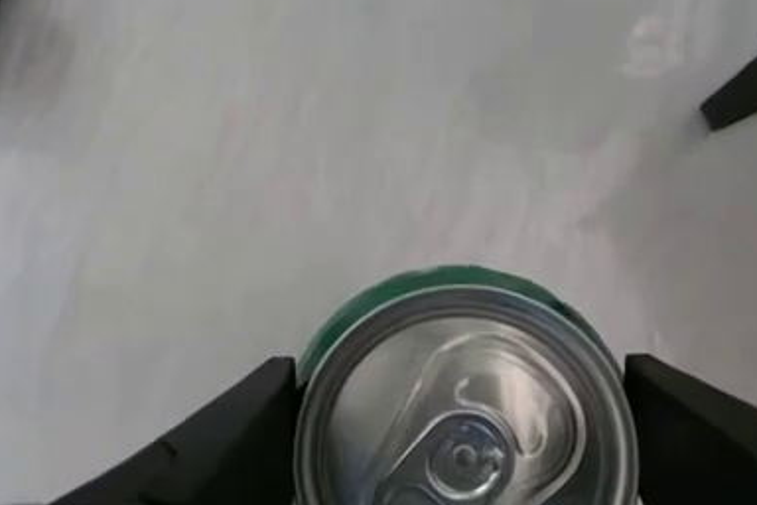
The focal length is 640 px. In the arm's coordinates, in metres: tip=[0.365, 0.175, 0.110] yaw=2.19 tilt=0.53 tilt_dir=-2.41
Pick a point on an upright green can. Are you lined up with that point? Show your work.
Upright green can: pixel (468, 456)
Spot straight below the gripper: (461, 400)
Error right in the picture ≈ 0.000 m
Error up in the picture ≈ -0.009 m
Picture right, in the arm's axes = (cos(yaw), sin(yaw)) = (cos(2.19), sin(2.19)) = (-0.580, 0.814)
Picture up, in the arm's axes = (-sin(yaw), cos(yaw)) = (-0.814, -0.580)
Move = error right × picture right + error up × picture up = 0.000 × (-0.580, 0.814) + (-0.009) × (-0.814, -0.580) = (0.007, 0.005) m
Target = tip + move = (0.365, 0.175) + (0.007, 0.005) = (0.372, 0.180) m
Distance to move = √(0.007² + 0.005²) = 0.009 m
Lined up (within 0.02 m)? 0.009 < 0.02, so yes
